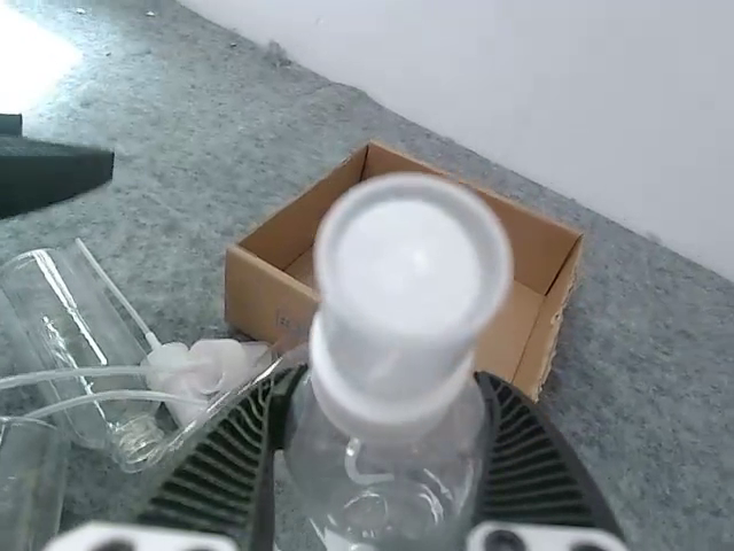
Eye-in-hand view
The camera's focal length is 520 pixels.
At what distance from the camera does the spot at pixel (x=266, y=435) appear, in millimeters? Approximately 103 mm.
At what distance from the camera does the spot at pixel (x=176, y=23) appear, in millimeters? Approximately 601 mm.
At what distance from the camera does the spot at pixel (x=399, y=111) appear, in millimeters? Approximately 581 mm.
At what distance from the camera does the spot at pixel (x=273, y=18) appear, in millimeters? Approximately 612 mm.
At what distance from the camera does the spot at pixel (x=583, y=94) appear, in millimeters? Approximately 474 mm.
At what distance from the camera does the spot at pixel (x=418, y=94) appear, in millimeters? Approximately 560 mm.
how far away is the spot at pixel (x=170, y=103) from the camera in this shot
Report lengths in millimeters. Approximately 479 mm.
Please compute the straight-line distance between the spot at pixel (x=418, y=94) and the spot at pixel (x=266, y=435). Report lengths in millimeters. Approximately 516 mm.
